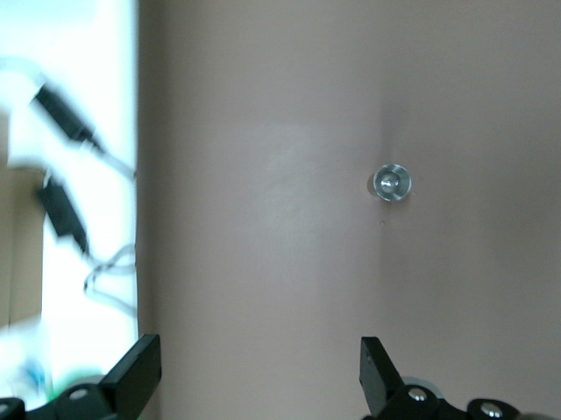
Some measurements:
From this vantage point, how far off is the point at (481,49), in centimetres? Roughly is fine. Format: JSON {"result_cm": 52}
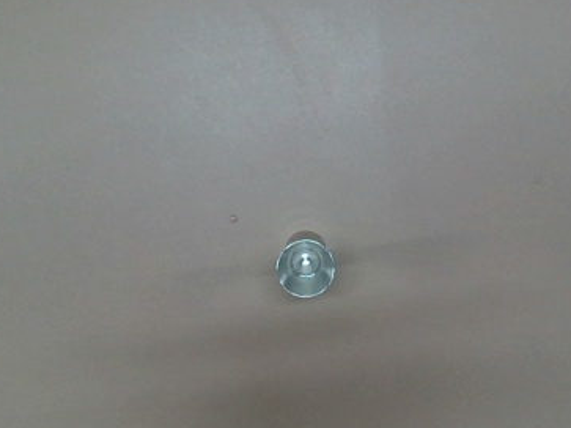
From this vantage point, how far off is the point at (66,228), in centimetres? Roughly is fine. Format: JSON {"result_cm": 62}
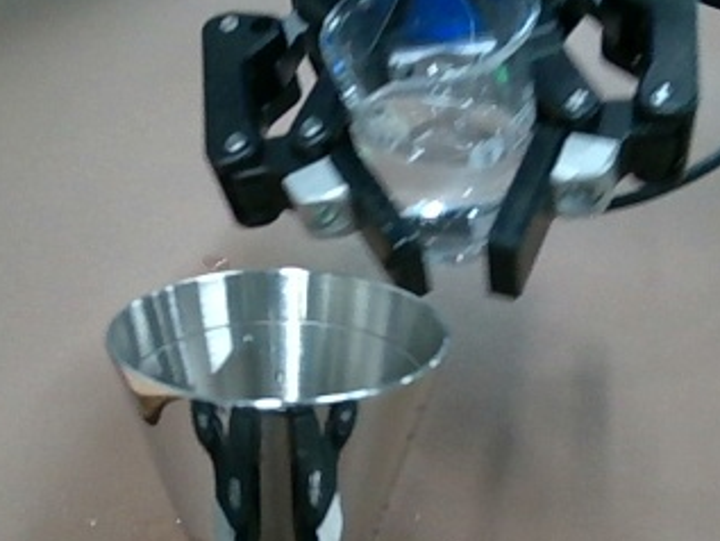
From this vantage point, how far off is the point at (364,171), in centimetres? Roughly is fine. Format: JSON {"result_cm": 24}
